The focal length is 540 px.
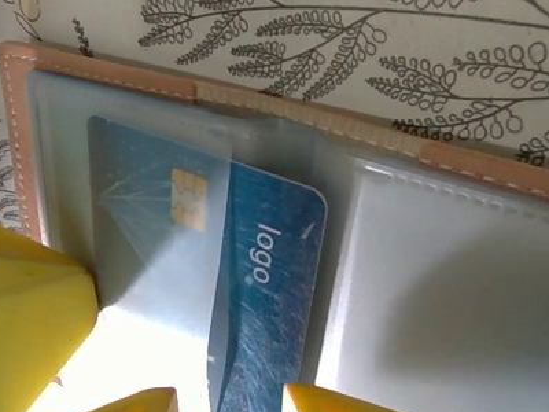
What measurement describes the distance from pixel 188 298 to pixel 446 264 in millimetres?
52

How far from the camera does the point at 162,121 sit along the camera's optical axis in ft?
0.33

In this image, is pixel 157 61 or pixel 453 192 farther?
pixel 157 61

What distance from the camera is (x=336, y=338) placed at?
0.10 m

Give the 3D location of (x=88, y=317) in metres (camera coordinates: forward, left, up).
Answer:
(0.122, 0.044, -0.026)

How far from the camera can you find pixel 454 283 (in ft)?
0.28

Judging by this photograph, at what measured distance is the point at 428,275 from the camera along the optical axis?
88mm

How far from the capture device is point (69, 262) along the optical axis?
0.401 ft

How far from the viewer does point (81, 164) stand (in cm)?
11.5

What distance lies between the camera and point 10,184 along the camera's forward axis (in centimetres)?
15.0

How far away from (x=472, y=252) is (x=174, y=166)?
0.175 feet

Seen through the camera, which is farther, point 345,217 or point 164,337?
point 164,337

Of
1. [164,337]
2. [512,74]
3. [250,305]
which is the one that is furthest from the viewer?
[164,337]

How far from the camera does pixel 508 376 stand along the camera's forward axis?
0.09 meters

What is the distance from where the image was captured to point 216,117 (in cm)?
9.5

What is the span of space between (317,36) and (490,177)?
35 mm

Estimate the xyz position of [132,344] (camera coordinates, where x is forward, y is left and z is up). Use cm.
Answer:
(13.2, 3.6, -3.5)

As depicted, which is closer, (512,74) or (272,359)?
(512,74)

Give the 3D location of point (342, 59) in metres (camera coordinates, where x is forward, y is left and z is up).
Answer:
(0.088, -0.011, 0.024)

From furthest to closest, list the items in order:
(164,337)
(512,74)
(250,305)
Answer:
1. (164,337)
2. (250,305)
3. (512,74)

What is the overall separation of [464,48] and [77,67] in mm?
81

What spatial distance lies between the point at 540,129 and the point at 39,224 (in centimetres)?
12.1

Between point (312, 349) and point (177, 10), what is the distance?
0.230 feet
